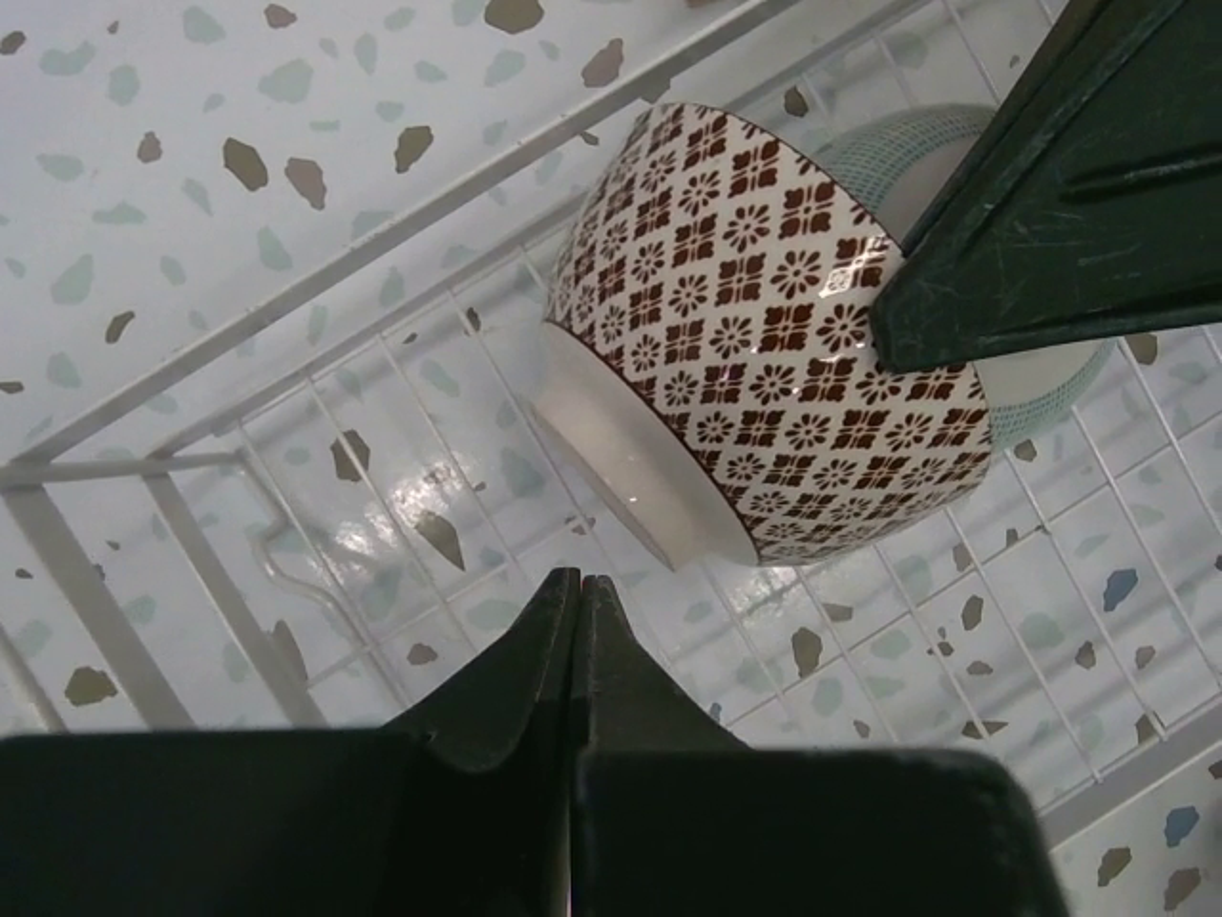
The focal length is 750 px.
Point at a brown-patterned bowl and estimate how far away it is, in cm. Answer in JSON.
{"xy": [718, 392], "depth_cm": 13.6}
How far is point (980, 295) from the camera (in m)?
0.120
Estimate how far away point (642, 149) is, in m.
0.153
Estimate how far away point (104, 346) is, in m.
0.270
